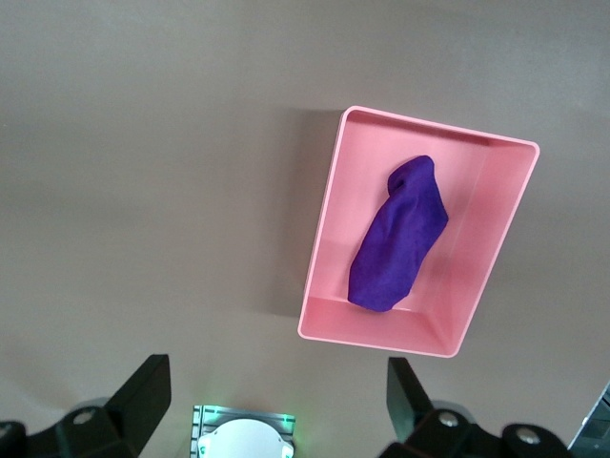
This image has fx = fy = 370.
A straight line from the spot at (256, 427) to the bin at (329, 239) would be 0.40m long.
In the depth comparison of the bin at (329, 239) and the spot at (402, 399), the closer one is the spot at (402, 399).
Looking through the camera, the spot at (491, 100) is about 0.51m away.
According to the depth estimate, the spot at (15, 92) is 0.49m from the camera.
